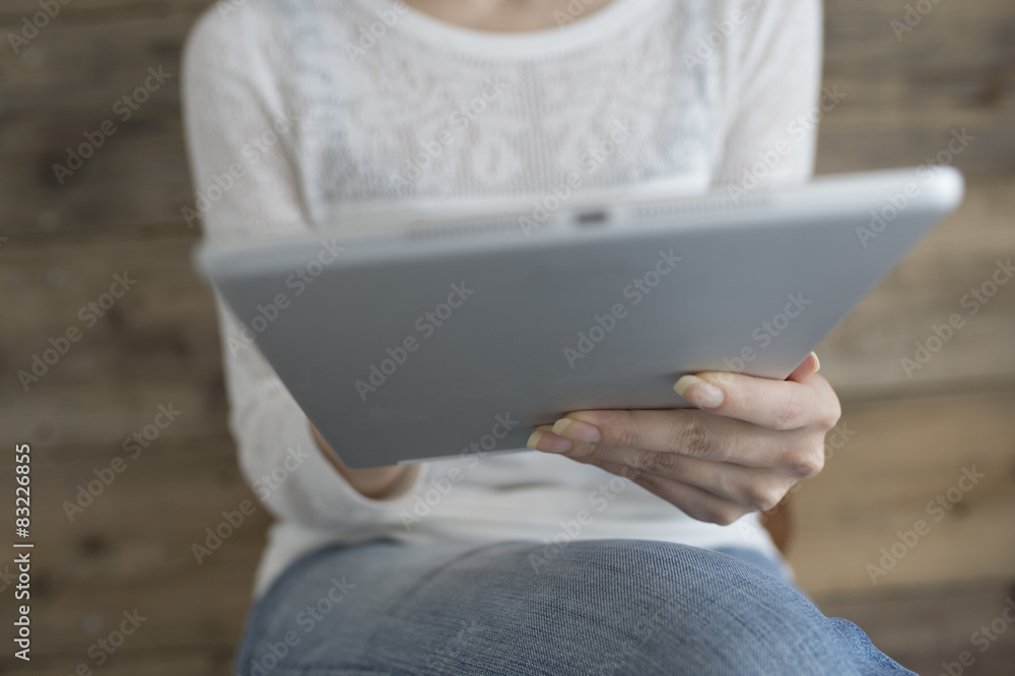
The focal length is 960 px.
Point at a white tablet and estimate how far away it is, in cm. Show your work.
Location: (562, 308)
Edges: (246, 338), (958, 198)
Apparent span = √((958 - 246)² + (338 - 198)²) = 726 px
True span ≈ 22.5 cm
Distance = focal length × true span / apparent span = 960 × 22.5 / 726 = 29.8 cm
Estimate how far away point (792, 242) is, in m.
0.28
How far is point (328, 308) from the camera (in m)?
0.29
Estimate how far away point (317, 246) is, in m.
0.27
